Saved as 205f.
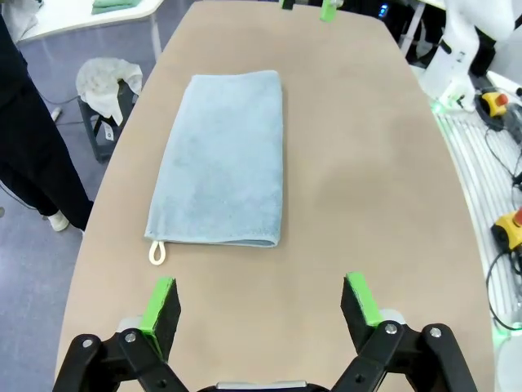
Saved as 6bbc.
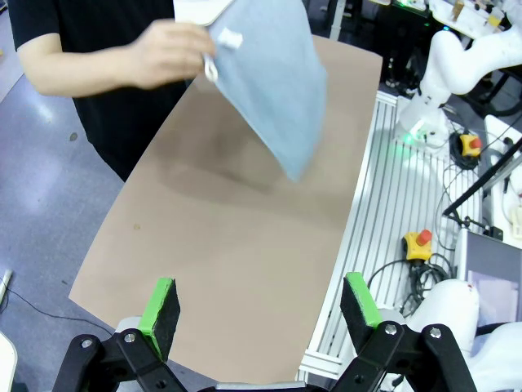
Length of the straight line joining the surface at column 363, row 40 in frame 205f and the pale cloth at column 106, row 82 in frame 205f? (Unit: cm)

111.2

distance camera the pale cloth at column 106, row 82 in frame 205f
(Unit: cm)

117.3

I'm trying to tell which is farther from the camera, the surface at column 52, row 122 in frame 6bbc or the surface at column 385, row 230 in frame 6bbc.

surface at column 52, row 122 in frame 6bbc

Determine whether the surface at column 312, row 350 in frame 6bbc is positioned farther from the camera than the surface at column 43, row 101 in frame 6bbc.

no

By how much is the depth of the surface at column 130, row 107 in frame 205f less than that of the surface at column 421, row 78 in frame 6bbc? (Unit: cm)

71.6

